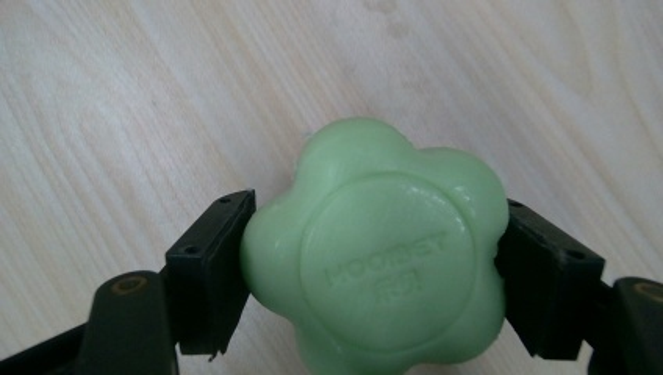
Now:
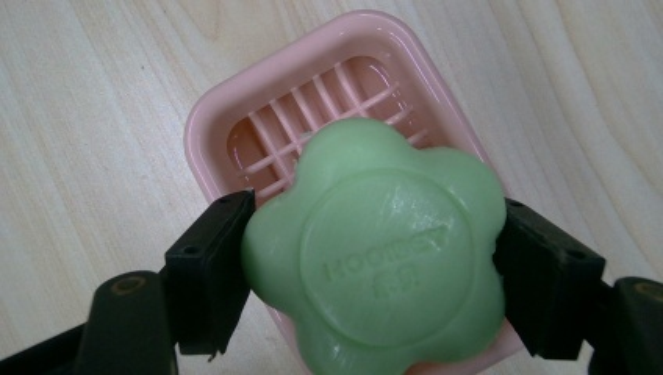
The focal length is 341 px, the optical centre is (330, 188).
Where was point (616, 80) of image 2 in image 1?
out of view
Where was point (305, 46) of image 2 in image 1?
out of view
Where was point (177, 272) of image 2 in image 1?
on the gripper
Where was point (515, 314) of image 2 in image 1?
on the gripper
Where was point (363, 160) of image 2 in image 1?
moved
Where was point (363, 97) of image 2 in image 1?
out of view
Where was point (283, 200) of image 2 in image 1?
moved
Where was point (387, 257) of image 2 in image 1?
moved
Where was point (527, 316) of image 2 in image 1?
on the gripper
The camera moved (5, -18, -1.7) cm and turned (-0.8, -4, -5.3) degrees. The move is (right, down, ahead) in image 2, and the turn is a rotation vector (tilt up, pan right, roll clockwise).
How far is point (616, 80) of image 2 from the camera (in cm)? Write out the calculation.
Match in image 1: out of view, so can't triangulate
Depth by eye ≈ 13.5 cm
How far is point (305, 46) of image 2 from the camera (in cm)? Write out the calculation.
Match in image 1: out of view, so can't triangulate
Depth by eye ≈ 10.7 cm
